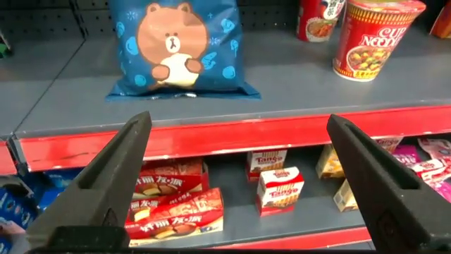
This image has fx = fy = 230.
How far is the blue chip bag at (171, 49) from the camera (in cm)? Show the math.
Physical size ≈ 15.8 cm
Endpoints: (118, 49), (242, 49)
Size in pixels = 242 − 118 = 124 px
Distance = focal length × physical size ÷ size in pixels = 230 × 15.8 ÷ 124 = 29.3 cm
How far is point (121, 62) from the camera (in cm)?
29.8
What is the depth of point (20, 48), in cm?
43.9
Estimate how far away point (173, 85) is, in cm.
30.0
